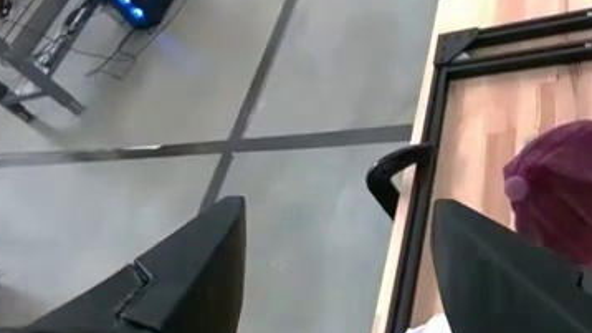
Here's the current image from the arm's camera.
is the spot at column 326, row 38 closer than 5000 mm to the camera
Yes
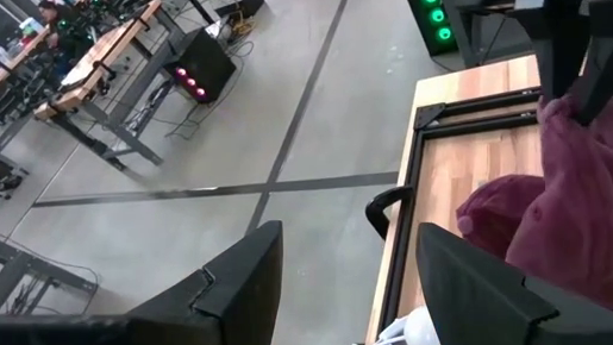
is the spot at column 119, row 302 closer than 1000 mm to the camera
No
